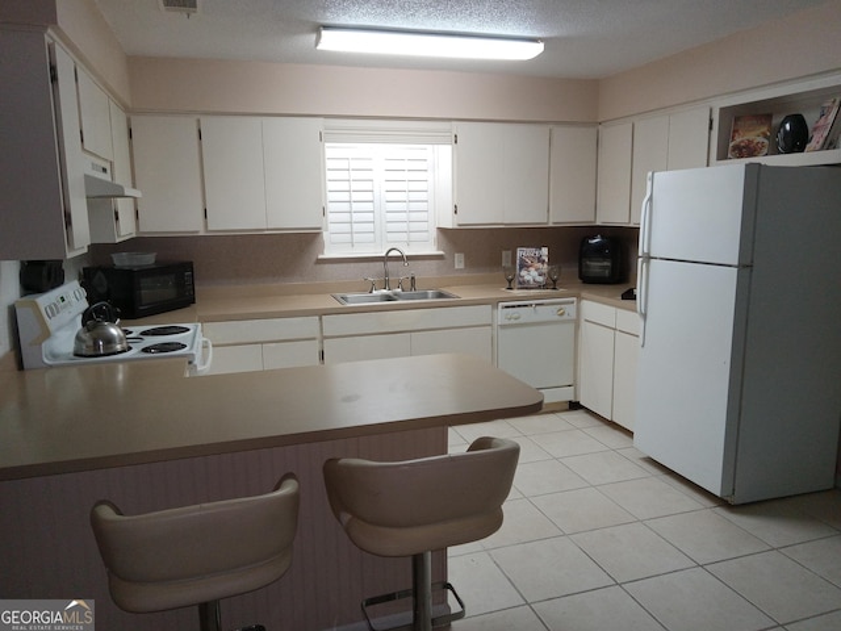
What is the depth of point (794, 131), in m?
3.10
